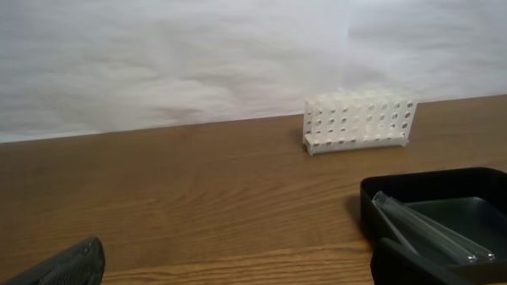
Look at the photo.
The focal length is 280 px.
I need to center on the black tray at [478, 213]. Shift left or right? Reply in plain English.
To center on the black tray at [478, 213], the arm must translate right.
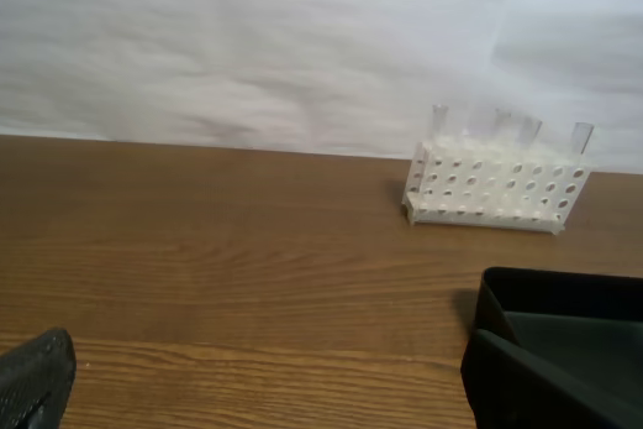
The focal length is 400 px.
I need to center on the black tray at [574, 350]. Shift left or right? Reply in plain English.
To center on the black tray at [574, 350], the arm must translate right.
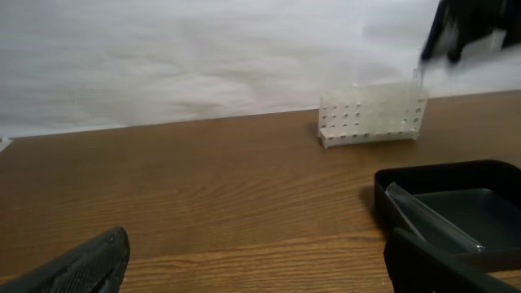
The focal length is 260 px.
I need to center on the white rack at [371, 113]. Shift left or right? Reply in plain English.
To center on the white rack at [371, 113], the arm must translate right.
